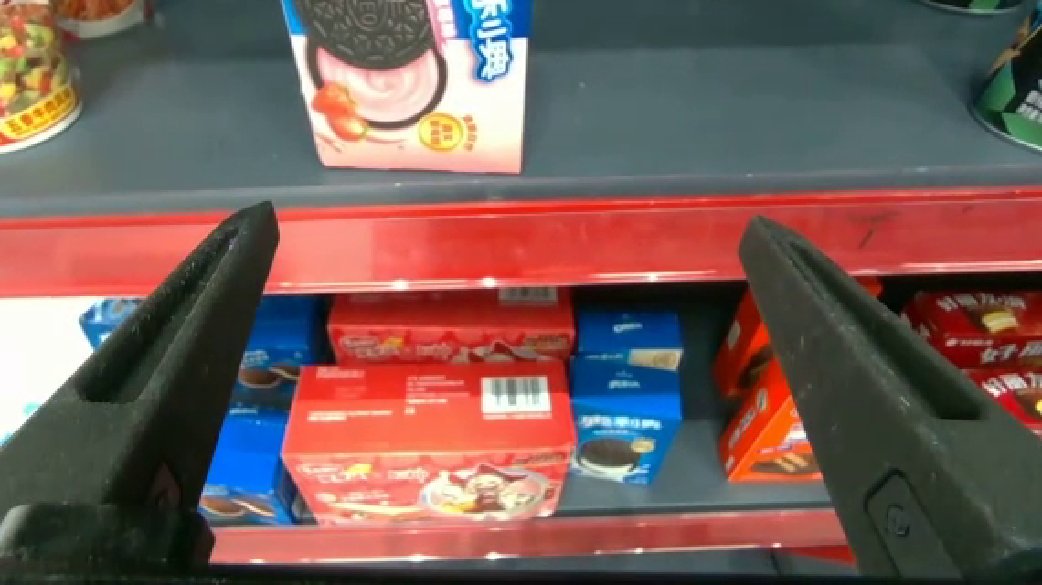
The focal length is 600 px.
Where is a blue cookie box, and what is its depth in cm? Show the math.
Location: (397, 37)
Opposite edges: (293, 50), (527, 50)
Size in the image = 527 - 293 = 234 px
Physical size ≈ 8.8 cm
Depth = focal length * physical size / size in the image = 600 * 8.8 / 234 = 22.6 cm
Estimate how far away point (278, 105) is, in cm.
30.7
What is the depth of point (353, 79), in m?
0.232
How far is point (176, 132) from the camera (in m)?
0.295
